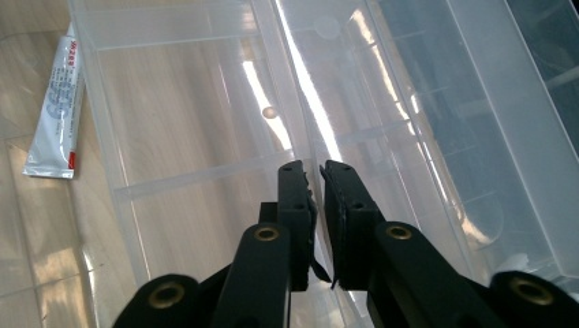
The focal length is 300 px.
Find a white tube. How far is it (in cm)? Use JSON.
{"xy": [51, 161], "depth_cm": 23.8}
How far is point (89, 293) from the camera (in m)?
0.23
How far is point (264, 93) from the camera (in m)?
0.31
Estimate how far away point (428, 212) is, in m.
0.33
